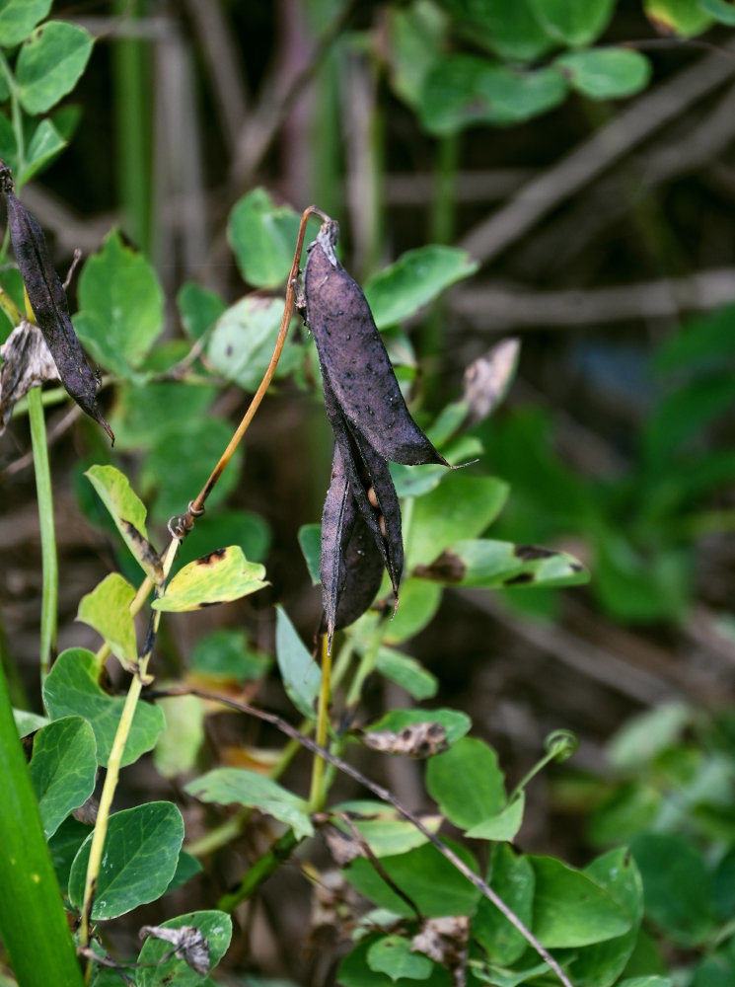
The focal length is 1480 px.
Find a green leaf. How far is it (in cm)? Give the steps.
Location: (503, 567)
Opposite edges: (416, 567), (588, 572)
Size in pixels = √((588 − 416)² + (572 − 567)²) = 172 px
Physical size ≈ 3.2 cm
Depth = focal length × physical size / size in pixels = 1480 × 3.2 / 172 = 27.5 cm
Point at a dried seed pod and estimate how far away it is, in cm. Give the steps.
Location: (357, 358)
Opposite edges: (312, 244), (404, 463)
Size in pixels = √((404 − 312)² + (463 − 244)²) = 238 px
Physical size ≈ 3.5 cm
Depth = focal length × physical size / size in pixels = 1480 × 3.5 / 238 = 21.8 cm
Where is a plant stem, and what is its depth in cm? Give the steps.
Location: (45, 529)
Opposite edges: (36, 387), (42, 683)
Size in pixels = √((42 − 36)² + (683 − 387)²) = 296 px
Physical size ≈ 5.1 cm
Depth = focal length × physical size / size in pixels = 1480 × 5.1 / 296 = 25.5 cm
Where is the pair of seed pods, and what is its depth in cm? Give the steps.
Location: (356, 439)
Opposite edges: (332, 220), (368, 605)
Size in pixels = √((368 − 332)² + (605 − 220)²) = 387 px
Physical size ≈ 5.8 cm
Depth = focal length × physical size / size in pixels = 1480 × 5.8 / 387 = 22.2 cm
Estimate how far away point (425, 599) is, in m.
0.30
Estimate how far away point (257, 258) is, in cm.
30.9
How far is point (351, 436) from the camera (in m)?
0.22
